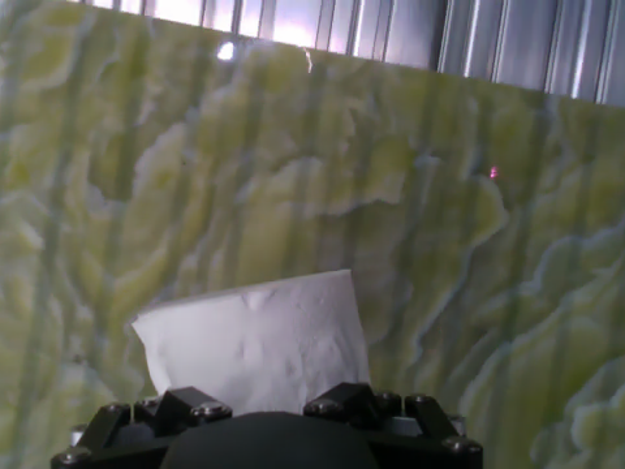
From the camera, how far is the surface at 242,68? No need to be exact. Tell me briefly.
It's 397 mm away.
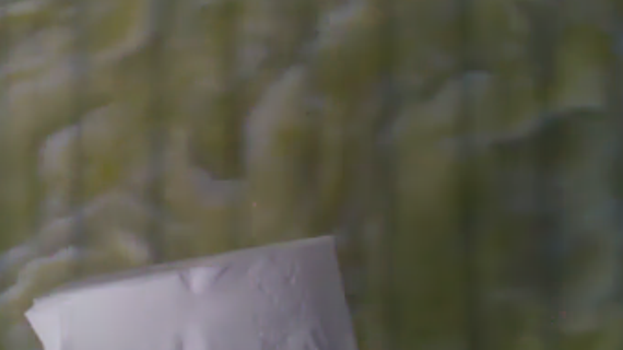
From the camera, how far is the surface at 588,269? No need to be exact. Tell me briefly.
It's 445 mm away.
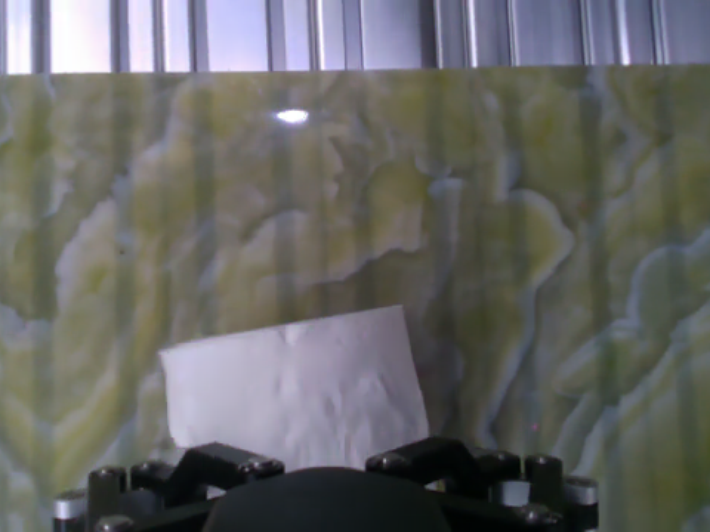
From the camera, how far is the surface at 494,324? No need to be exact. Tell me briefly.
It's 342 mm away.
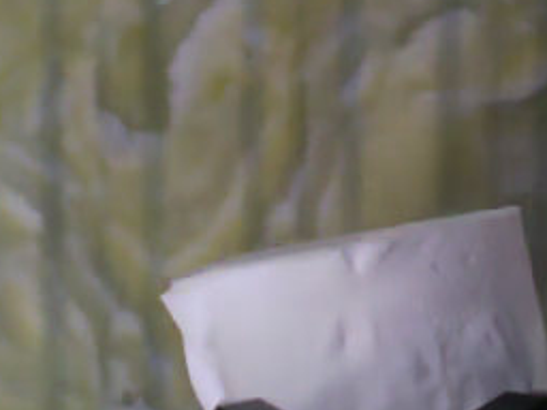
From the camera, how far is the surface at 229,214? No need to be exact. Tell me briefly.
It's 396 mm away.
